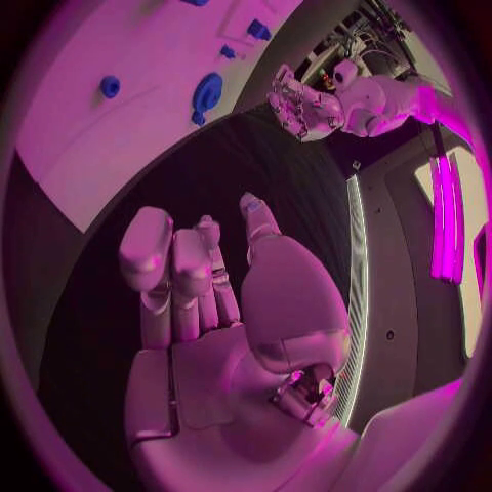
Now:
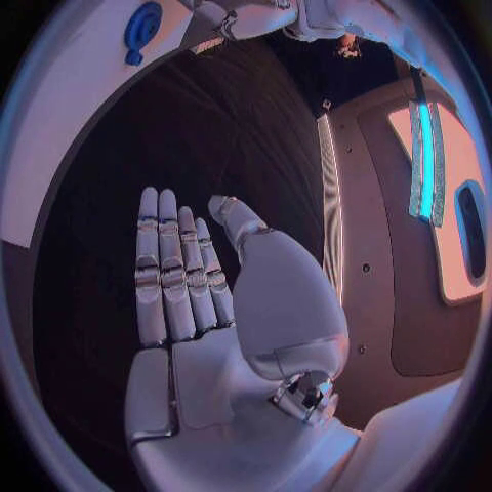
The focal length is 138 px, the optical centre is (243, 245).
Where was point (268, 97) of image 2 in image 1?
[301, 159]
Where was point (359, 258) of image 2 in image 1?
[384, 325]
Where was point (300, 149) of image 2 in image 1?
[330, 210]
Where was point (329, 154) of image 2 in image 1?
[358, 214]
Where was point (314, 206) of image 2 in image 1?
[340, 268]
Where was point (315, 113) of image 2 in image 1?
[345, 174]
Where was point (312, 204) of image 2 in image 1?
[338, 266]
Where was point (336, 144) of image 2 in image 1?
[365, 204]
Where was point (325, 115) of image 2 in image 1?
[354, 176]
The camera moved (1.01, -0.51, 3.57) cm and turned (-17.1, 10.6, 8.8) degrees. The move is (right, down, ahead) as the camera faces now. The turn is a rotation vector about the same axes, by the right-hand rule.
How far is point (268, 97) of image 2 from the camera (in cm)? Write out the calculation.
Same point in image 1: (301, 159)
Lens distortion: too large to triangulate
Estimated depth ≈ 97.8 cm
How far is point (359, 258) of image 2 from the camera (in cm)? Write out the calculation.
Same point in image 1: (384, 325)
Lens distortion: too large to triangulate
Estimated depth ≈ 126.8 cm
